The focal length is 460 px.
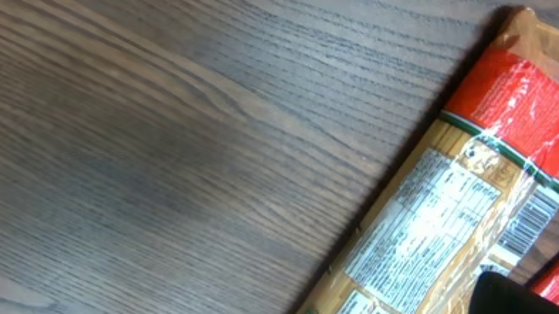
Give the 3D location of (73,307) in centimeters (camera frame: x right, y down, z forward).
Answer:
(-12.3, 9.0, 26.4)

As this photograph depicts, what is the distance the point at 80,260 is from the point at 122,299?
0.112ft

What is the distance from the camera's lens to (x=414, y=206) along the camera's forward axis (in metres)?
0.249

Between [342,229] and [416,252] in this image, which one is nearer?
[416,252]

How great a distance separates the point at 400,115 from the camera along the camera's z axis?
266 millimetres

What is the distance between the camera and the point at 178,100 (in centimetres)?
24.4

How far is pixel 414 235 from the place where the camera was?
0.249m

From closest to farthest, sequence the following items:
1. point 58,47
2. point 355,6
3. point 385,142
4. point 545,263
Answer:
1. point 58,47
2. point 355,6
3. point 385,142
4. point 545,263

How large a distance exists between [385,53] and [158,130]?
13.0 centimetres

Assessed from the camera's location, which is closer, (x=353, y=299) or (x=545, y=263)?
(x=353, y=299)

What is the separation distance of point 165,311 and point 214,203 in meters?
0.074

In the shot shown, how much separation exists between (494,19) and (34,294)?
302 millimetres

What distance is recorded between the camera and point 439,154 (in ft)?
0.815

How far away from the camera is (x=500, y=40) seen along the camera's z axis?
24.4 centimetres

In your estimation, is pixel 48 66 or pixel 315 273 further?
pixel 315 273

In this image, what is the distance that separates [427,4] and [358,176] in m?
0.100

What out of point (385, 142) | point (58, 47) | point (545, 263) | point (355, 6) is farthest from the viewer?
point (545, 263)

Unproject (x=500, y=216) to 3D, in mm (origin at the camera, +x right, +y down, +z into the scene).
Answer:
(111, 30, 253)

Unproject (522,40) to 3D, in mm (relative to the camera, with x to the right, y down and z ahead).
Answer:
(118, -58, 240)

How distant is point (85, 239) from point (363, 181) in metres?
0.162

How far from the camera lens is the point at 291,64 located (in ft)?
0.816

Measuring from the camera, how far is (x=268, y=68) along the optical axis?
247mm

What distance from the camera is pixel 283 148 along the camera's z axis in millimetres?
259
